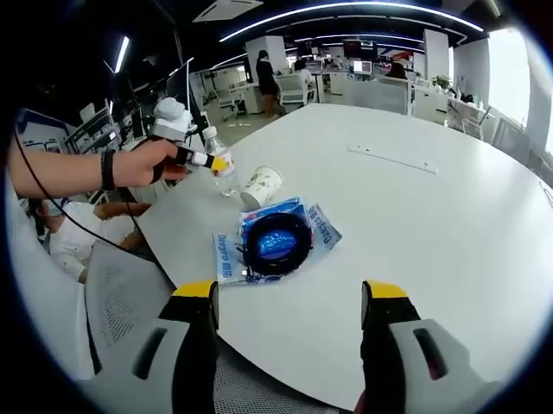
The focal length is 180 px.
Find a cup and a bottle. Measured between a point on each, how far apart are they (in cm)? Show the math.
Cup: at (265, 181), depth ~ 37.3 cm
Bottle: at (225, 178), depth ~ 41.2 cm
Difference across the image ~ 10.0 cm
Depth difference = 41.2 - 37.3 = 3.9 cm
Distance = sqrt(difference across the image**2 + depth difference**2) = sqrt(10.0**2 + 3.9**2) = 10.7 cm
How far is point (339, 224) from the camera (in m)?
0.324
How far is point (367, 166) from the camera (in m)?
0.448
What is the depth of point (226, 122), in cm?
386.8
